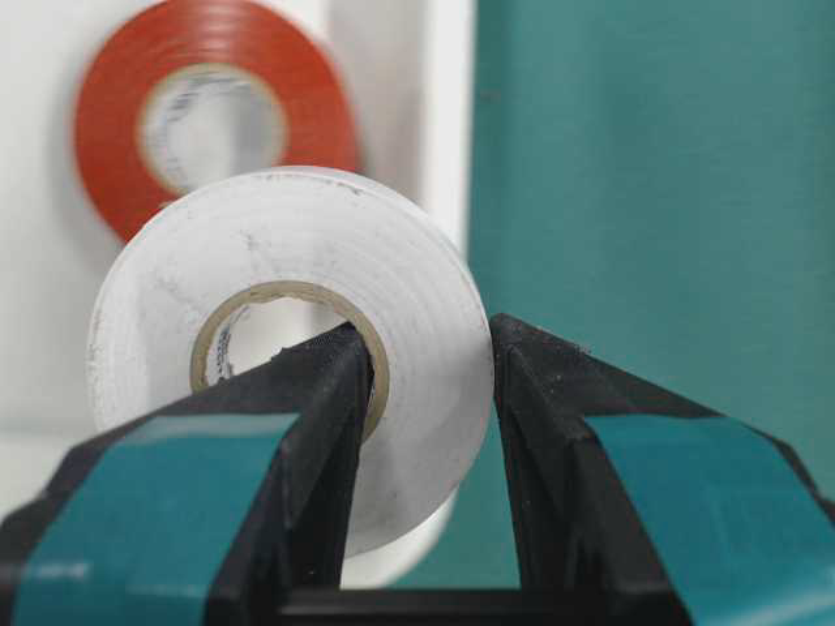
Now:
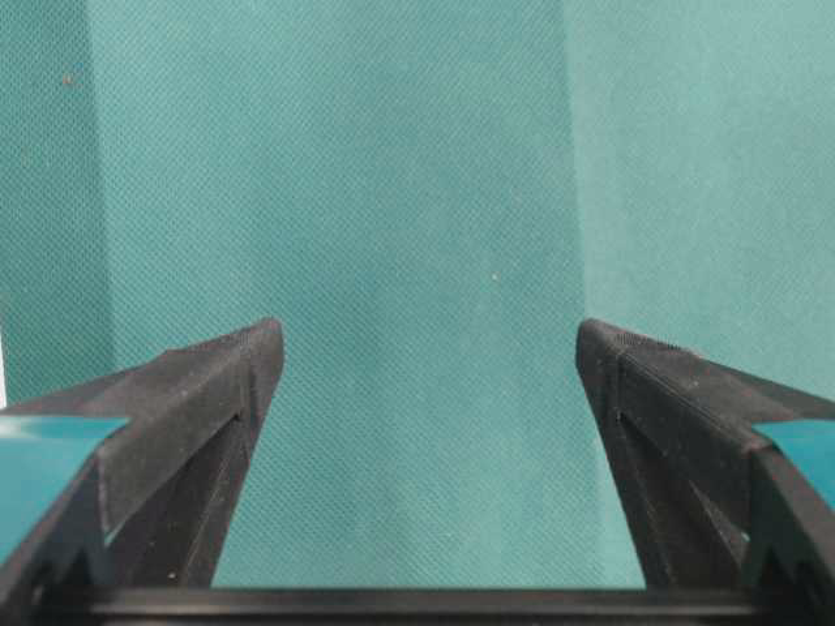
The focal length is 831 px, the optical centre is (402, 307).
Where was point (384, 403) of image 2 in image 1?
hidden
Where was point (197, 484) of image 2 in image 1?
on the gripper
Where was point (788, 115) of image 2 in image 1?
out of view
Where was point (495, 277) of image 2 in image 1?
out of view
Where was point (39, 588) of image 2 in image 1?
on the gripper
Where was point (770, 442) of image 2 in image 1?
on the gripper
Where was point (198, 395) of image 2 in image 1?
on the gripper
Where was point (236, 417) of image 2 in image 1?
on the gripper
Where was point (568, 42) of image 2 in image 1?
out of view
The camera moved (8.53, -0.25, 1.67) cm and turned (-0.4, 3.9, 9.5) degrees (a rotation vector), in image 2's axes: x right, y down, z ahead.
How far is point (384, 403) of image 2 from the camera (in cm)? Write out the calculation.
Match in image 1: hidden, so can't triangulate
Estimated depth ≈ 21.7 cm
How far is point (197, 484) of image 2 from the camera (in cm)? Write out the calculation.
Match in image 1: it moves with the camera, so can't triangulate
Estimated depth ≈ 13.6 cm
